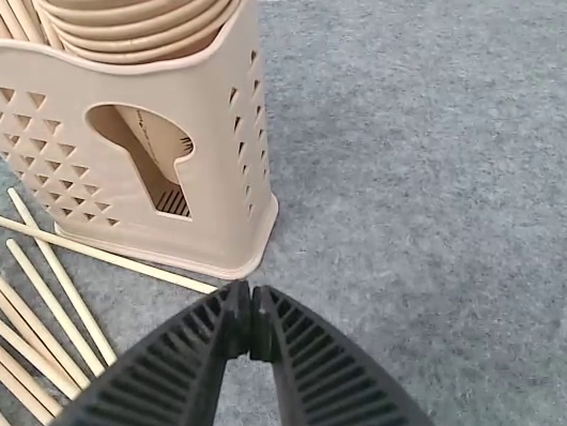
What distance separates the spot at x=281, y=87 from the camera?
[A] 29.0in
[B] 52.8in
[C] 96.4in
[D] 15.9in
D
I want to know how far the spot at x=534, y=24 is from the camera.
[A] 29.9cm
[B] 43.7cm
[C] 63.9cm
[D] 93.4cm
B
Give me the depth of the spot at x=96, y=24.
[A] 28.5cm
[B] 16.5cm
B
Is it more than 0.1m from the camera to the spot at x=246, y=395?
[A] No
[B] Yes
B
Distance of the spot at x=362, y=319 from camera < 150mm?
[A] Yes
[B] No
B
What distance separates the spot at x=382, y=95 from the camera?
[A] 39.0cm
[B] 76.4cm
A
